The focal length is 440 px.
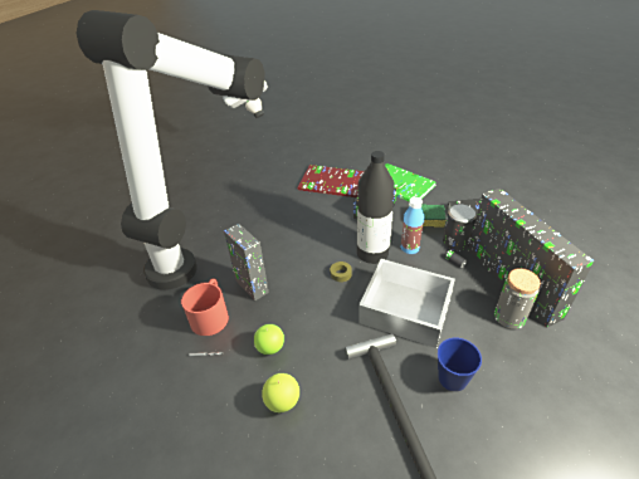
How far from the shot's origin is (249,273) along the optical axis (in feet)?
3.35

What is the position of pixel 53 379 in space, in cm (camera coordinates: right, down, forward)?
(-55.8, 29.3, 95.4)

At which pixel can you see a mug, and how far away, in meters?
[201, 302], 1.059 meters

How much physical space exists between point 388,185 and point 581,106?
1.34 meters

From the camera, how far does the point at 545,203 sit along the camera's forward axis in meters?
1.33

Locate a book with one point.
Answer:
(331, 181)

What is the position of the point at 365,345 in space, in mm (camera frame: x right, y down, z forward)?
(100, 229, 945)

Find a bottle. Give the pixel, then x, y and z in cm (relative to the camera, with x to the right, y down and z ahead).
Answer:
(413, 226), at (24.4, -3.3, 112.1)

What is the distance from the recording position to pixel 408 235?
1146mm

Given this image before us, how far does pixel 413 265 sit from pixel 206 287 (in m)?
0.53

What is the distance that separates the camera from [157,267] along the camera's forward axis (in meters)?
1.11

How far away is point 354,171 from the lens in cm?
148.1

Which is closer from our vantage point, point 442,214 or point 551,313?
point 551,313

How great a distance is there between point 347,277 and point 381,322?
0.17 m

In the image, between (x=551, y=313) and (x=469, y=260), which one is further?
(x=469, y=260)

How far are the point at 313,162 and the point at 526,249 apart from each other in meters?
0.82

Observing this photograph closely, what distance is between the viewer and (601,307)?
1019 mm

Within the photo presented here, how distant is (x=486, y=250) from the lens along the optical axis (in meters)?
1.11

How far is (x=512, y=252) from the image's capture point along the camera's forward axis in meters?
1.01
